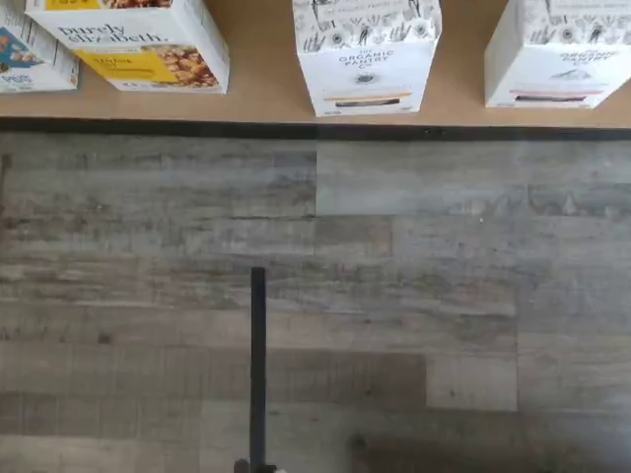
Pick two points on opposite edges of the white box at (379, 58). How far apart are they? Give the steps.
True size ≈ 12.1 cm
Opposite edges: (299, 58), (432, 58)
Size in pixels = 432 - 299 = 133 px
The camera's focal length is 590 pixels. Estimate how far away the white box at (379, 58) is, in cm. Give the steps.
Depth = focal length × true size / size in pixels = 590 × 12.1 / 133 = 53.7 cm
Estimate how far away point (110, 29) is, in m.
0.540
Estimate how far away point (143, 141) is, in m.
0.786
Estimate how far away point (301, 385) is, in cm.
73.9
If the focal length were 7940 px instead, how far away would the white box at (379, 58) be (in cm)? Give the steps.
Depth = focal length × true size / size in pixels = 7940 × 12.1 / 133 = 722.4 cm
